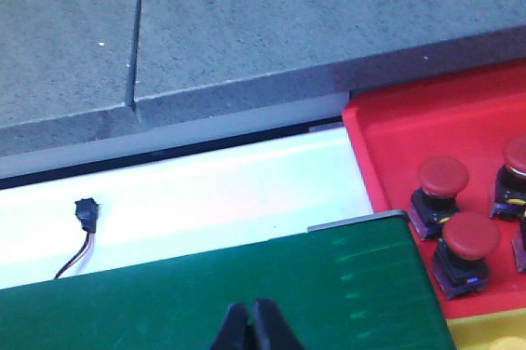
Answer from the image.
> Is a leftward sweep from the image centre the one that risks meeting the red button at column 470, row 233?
no
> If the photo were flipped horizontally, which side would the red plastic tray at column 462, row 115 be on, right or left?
left
